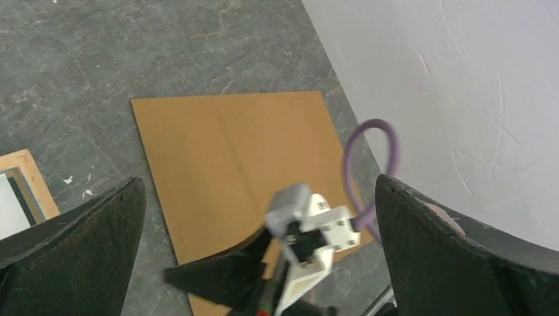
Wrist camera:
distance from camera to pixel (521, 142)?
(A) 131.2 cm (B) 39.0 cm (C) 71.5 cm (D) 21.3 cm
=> C
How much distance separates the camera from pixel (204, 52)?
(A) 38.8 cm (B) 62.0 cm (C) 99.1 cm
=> B
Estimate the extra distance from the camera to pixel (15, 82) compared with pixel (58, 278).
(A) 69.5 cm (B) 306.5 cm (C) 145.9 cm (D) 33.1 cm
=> D
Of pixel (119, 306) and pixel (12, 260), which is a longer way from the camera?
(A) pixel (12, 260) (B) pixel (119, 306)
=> B
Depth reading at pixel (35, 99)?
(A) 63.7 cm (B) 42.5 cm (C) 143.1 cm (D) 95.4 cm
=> B
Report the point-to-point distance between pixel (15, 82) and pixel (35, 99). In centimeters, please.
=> 2.7 cm
